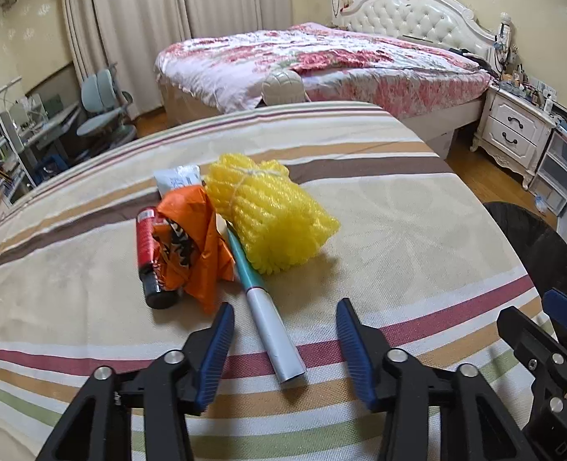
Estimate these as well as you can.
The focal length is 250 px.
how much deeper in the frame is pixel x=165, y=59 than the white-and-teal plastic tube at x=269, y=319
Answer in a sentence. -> It's 114.0 cm farther away.
